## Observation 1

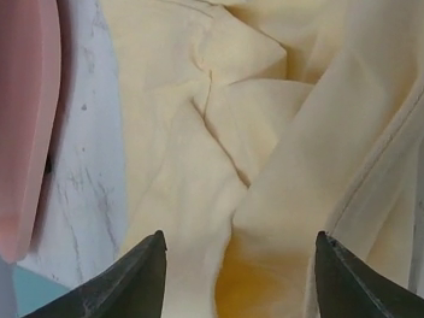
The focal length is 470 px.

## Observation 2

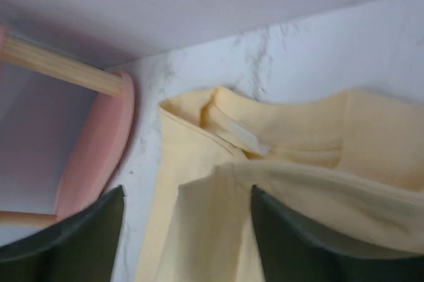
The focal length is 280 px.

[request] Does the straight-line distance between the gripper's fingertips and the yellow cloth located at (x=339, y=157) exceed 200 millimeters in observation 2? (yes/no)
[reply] no
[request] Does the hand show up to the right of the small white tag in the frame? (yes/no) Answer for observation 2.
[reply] no
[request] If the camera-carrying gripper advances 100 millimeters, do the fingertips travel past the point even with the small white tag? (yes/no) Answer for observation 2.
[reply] yes
